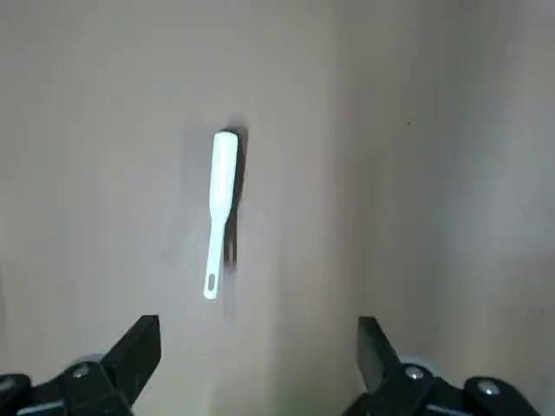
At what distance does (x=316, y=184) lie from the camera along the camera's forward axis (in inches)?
23.98

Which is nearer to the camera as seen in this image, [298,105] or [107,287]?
[298,105]

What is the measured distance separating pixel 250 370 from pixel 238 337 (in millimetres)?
75

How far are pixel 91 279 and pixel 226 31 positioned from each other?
52.3cm

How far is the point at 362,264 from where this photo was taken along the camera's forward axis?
63.1 cm

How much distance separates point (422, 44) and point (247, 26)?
0.985ft

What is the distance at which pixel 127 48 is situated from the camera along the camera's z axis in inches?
22.79

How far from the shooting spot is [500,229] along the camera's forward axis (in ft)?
2.017

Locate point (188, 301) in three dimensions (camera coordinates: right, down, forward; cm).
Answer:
(-17.5, 17.1, 65.1)

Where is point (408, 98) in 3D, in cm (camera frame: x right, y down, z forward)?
(22.5, -20.0, 58.3)

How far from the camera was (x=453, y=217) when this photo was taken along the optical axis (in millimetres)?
613

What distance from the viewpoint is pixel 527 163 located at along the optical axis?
0.596 m

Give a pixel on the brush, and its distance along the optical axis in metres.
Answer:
(222, 198), 0.571 metres

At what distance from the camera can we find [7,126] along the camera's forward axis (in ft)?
1.976

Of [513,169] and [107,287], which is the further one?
[107,287]

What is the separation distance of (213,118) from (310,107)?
0.172m

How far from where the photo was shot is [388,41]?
1.867ft

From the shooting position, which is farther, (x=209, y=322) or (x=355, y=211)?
(x=209, y=322)
